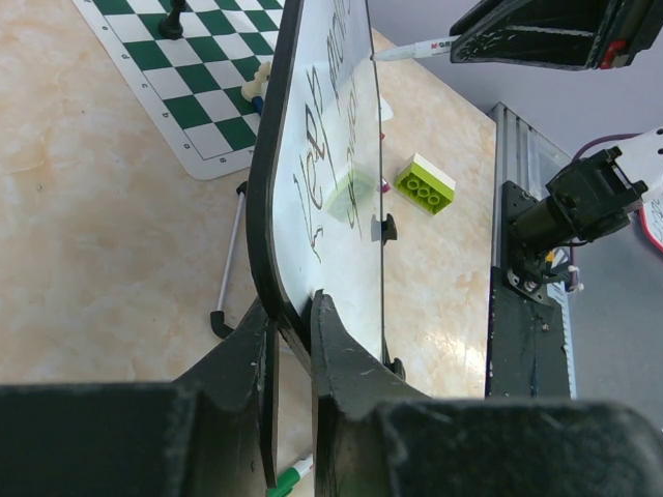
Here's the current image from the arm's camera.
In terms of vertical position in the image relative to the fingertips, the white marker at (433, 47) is further up.
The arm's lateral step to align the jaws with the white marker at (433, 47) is 9.2 centimetres to the right.
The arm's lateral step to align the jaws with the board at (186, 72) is 10.9 centimetres to the left.
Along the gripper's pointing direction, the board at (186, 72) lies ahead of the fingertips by 35.0 centimetres.
